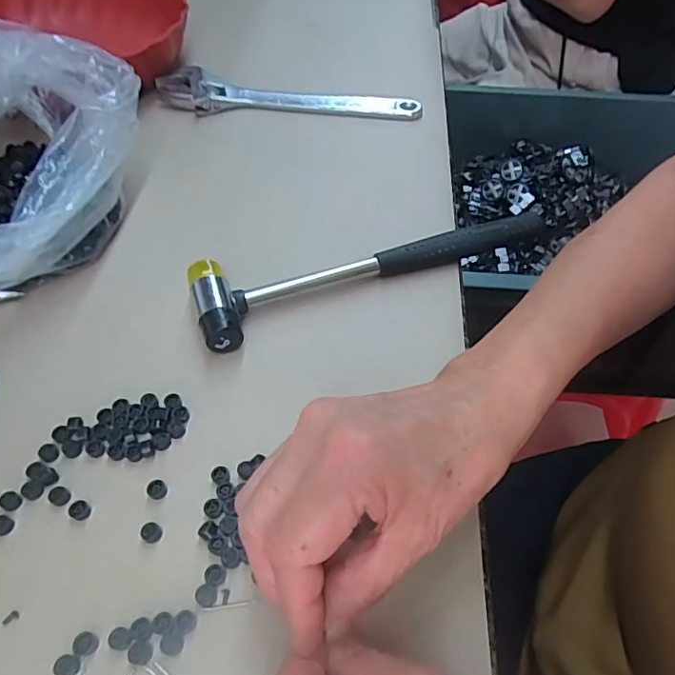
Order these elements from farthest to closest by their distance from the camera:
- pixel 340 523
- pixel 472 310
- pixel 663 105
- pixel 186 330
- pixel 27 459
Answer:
pixel 663 105, pixel 472 310, pixel 186 330, pixel 27 459, pixel 340 523

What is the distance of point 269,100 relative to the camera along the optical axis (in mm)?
514

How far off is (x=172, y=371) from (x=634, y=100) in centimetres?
65.8

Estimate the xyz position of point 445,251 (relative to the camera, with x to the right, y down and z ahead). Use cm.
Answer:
(7.5, -5.9, 37.4)

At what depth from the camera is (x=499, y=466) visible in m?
0.213

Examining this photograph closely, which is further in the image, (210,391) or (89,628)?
(210,391)

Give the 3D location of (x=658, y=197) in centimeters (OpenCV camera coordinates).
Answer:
(19.0, -8.2, 31.1)

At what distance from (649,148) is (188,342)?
27.25 inches

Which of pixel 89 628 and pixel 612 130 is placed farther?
pixel 612 130

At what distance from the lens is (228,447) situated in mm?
299

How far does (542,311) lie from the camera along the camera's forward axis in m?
0.262

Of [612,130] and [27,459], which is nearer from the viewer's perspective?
[27,459]

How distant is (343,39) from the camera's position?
0.694m

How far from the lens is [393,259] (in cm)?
37.1

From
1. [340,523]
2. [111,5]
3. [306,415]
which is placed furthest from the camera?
[111,5]

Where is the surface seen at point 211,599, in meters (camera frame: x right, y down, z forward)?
(-0.057, 0.120, 0.248)

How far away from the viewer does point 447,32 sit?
1107 mm

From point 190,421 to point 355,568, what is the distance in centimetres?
14.4

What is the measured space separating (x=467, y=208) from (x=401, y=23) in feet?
0.754

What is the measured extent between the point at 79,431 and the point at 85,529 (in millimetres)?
55

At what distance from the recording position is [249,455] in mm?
294

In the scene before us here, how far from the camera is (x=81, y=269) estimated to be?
15.36 inches

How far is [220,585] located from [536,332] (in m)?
0.188
